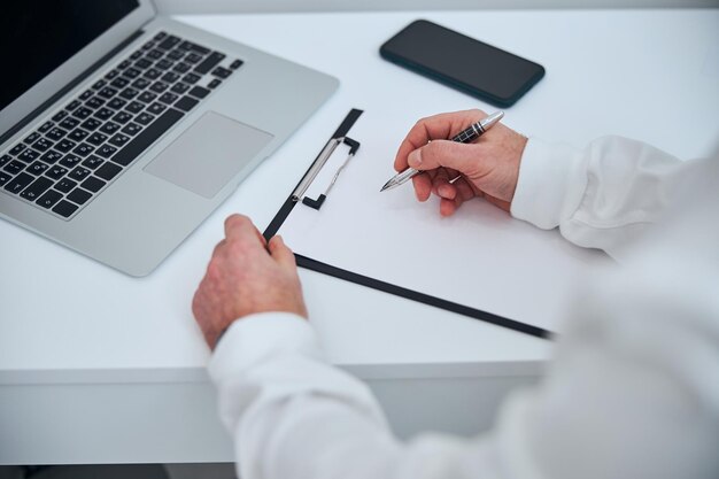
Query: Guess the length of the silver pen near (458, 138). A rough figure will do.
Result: I'd put the silver pen near (458, 138) at 13 cm.
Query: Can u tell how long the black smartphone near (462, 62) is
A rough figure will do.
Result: It's 15 cm long.
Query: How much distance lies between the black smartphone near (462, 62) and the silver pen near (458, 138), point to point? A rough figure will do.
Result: It comes to 15 cm.
